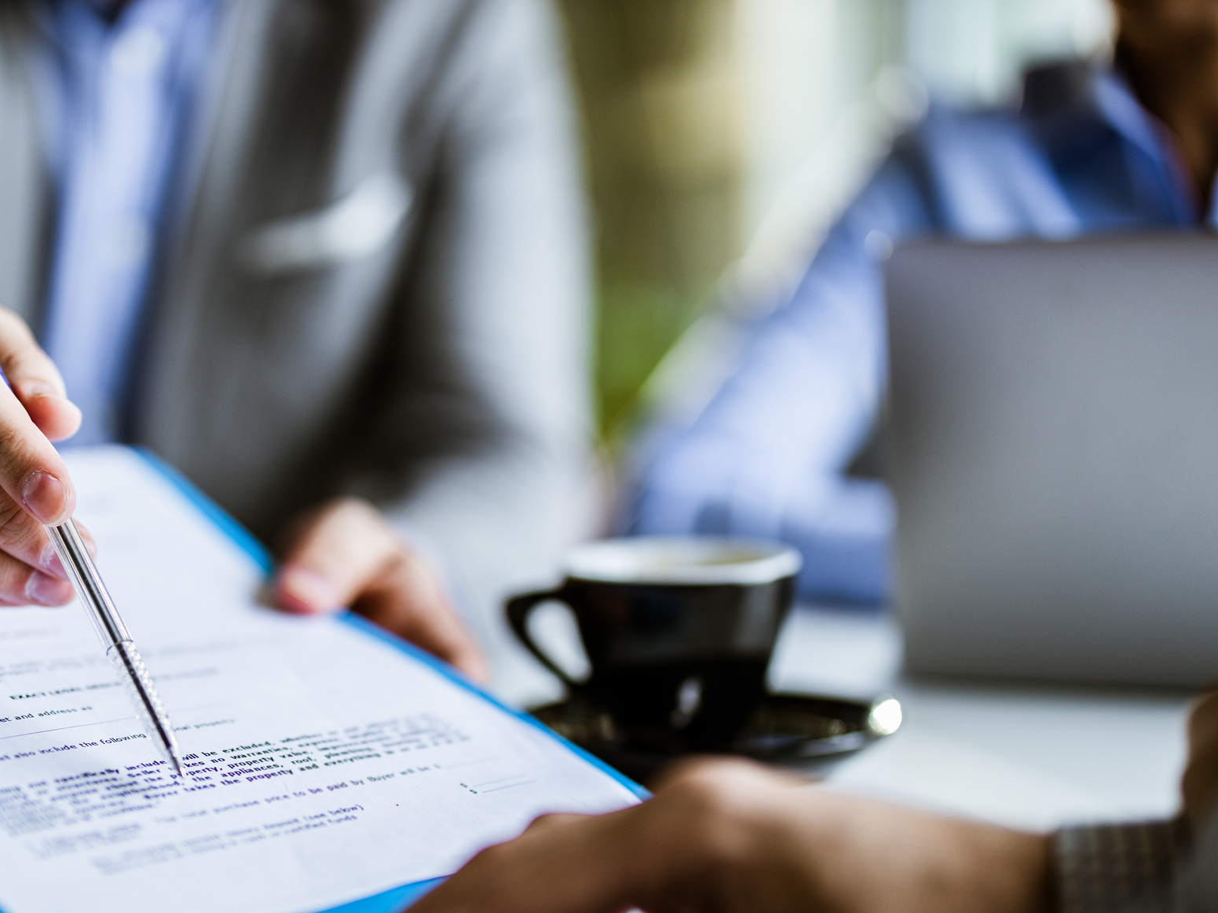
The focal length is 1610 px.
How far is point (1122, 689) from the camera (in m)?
0.632
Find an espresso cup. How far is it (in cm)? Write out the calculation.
Position in the image: (673, 632)
Endpoints: (519, 638), (777, 629)
Size in pixels = √((777 - 519)² + (638 - 629)²) = 258 px
Actual size ≈ 9.0 cm
Distance = focal length × actual size / size in pixels = 1610 × 9.0 / 258 = 56.2 cm
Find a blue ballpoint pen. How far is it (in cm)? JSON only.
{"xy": [99, 606], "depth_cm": 44.9}
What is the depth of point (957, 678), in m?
0.655
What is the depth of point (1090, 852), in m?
0.340
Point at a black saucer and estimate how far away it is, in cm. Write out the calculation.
Position in the image: (759, 735)
Endpoints: (537, 719), (899, 725)
Size in pixels = √((899 - 537)² + (725 - 719)²) = 362 px
Actual size ≈ 12.4 cm
Distance = focal length × actual size / size in pixels = 1610 × 12.4 / 362 = 55.1 cm
